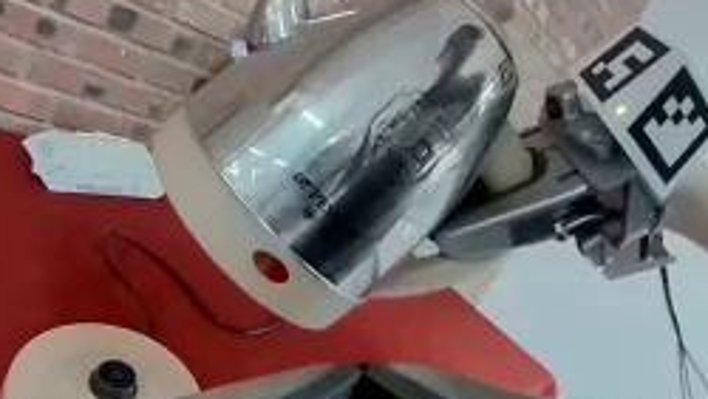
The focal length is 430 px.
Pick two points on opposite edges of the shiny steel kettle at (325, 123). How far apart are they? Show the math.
True size ≈ 13.3 cm
Endpoints: (236, 61), (448, 208)
Apparent size = √((448 − 236)² + (208 − 61)²) = 258 px
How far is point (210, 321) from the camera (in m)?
0.451
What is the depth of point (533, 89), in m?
1.340
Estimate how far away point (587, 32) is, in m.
1.396
